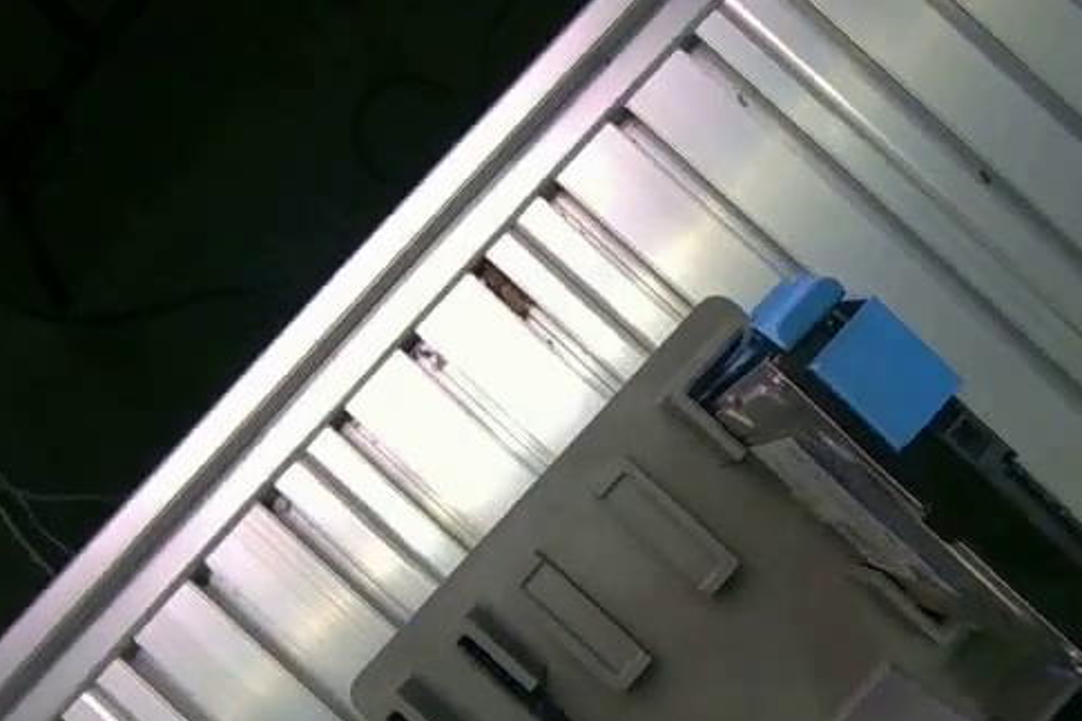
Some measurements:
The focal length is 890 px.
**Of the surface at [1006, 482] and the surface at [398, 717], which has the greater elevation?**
The surface at [1006, 482].

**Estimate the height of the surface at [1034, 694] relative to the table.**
1.4 in.

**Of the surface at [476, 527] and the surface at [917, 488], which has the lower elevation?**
The surface at [476, 527].

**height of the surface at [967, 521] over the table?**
6.1 in.

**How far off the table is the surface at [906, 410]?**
6.3 in.

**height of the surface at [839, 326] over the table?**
6.2 in.

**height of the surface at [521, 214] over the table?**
0.0 in.

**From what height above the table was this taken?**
13.4 in.

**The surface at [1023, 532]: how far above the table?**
6.1 in.

